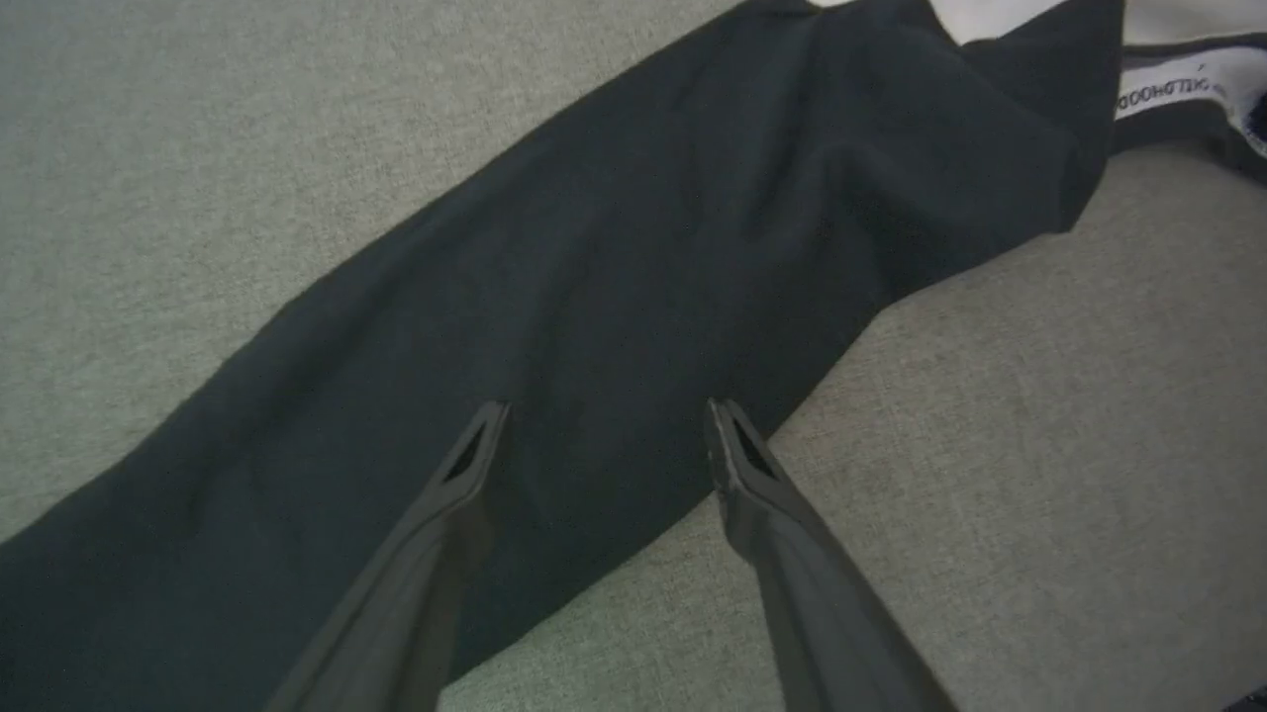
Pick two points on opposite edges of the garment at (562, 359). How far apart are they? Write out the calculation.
Real span ~ 12.1 cm
Opposite edges: (444, 196), (678, 517)
Span in pixels = sqrt((678 - 444)**2 + (517 - 196)**2) = 397 px
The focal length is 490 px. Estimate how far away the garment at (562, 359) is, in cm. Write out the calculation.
Depth = focal length * real span / span in pixels = 490 * 12.1 / 397 = 14.9 cm
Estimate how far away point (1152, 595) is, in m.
0.151
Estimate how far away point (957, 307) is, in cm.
15.7
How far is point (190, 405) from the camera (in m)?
0.134
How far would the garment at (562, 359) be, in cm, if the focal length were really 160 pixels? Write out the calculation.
Depth = focal length * real span / span in pixels = 160 * 12.1 / 397 = 4.9 cm
